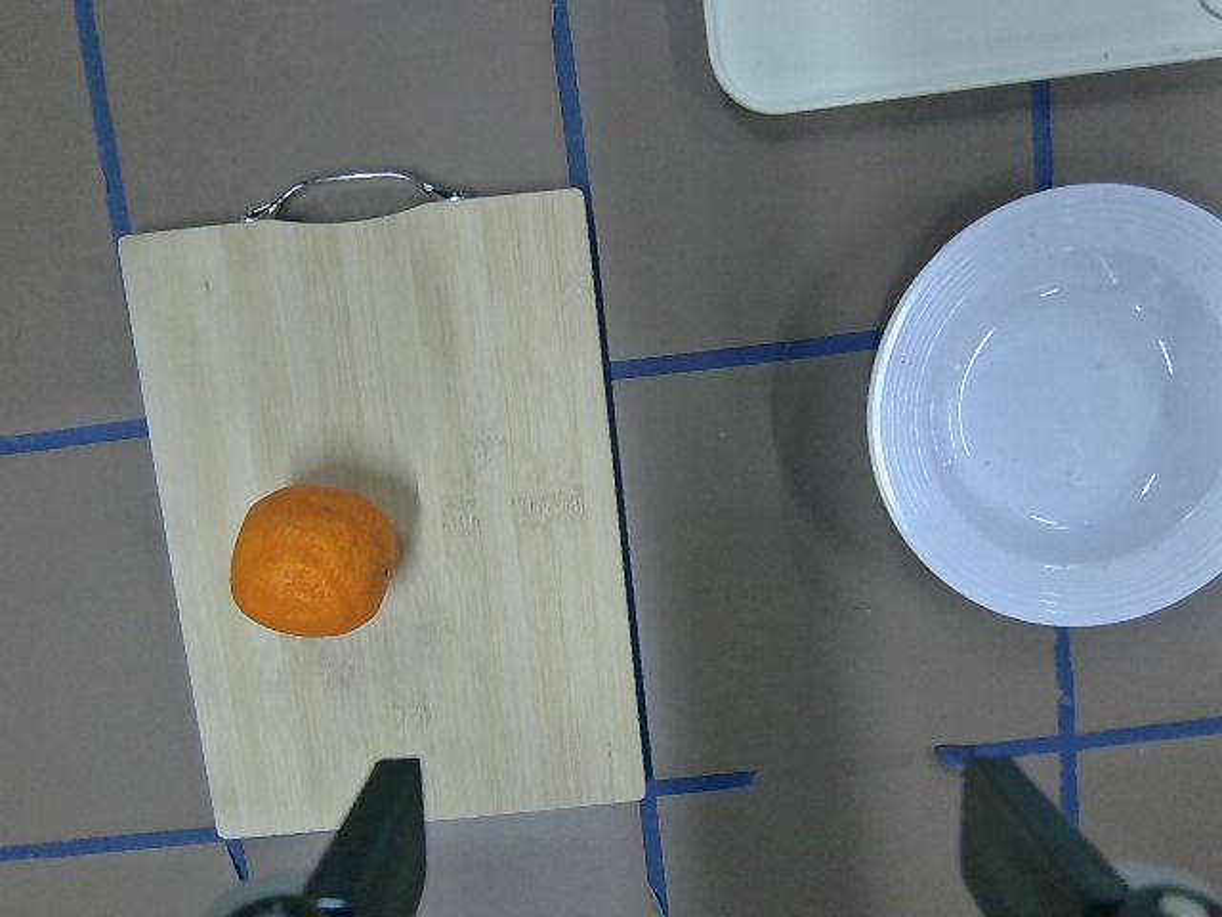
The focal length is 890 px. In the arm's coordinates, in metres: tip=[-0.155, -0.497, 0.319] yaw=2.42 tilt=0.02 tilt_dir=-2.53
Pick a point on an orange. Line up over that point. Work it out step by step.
Orange: at (316, 553)
Going straight down, the gripper lands at: (640, 513)
Gap right in the picture: about -0.151 m
Gap up in the picture: about -0.004 m
Picture right, in the arm's axes = (cos(yaw), sin(yaw)) = (cos(2.42), sin(2.42)) = (-0.751, 0.661)
Picture up, in the arm's axes = (-sin(yaw), cos(yaw)) = (-0.661, -0.751)
Move = gap right * picture right + gap up * picture up = -0.151 * (-0.751, 0.661) + (-0.004) * (-0.661, -0.751) = (0.116, -0.097) m
Goal = tip + move = (-0.155, -0.497) + (0.116, -0.097) = (-0.039, -0.594) m
Distance to move = sqrt(0.116^2 + (-0.097)^2) = 0.151 m
Lined up already (within 0.02 m)? 0.151 >= 0.02, so no
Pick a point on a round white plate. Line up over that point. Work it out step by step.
Round white plate: at (1045, 386)
Going straight down, the gripper lands at: (640, 513)
Gap right in the picture: about 0.214 m
Gap up in the picture: about 0.064 m
Picture right, in the arm's axes = (cos(yaw), sin(yaw)) = (cos(2.42), sin(2.42)) = (-0.751, 0.661)
Picture up, in the arm's axes = (-sin(yaw), cos(yaw)) = (-0.661, -0.751)
Move = gap right * picture right + gap up * picture up = 0.214 * (-0.751, 0.661) + 0.064 * (-0.661, -0.751) = (-0.203, 0.093) m
Goal = tip + move = (-0.155, -0.497) + (-0.203, 0.093) = (-0.358, -0.404) m
Distance to move = sqrt((-0.203)^2 + 0.093^2) = 0.223 m
Lined up already (within 0.02 m)? 0.223 >= 0.02, so no
